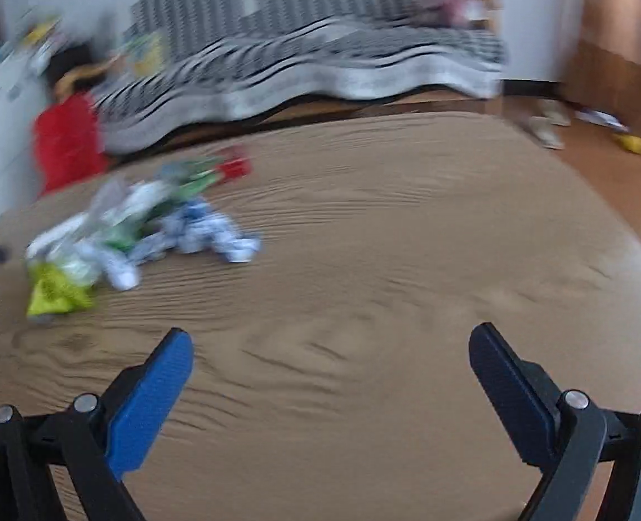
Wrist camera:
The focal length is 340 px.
Figure out whether the spot at pixel column 265, row 198 or the spot at pixel column 458, row 452 is nearer the camera.
Answer: the spot at pixel column 458, row 452
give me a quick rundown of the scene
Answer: A wood-grain table fills most of the view, with a pile of crumpled wrappers and bits of plastic or paper on its left side. Two dark gripper fingers reach in from the bottom corners. Behind the table there's a seat or bed with a patterned cover, a red bag-like item on the left and some shoes on the floor at right.
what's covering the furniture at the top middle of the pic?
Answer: It's a grey and white patterned cover with wavy stripes.
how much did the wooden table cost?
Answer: Can't tell from a photo.
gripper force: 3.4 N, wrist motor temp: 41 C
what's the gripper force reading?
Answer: 3.4 N
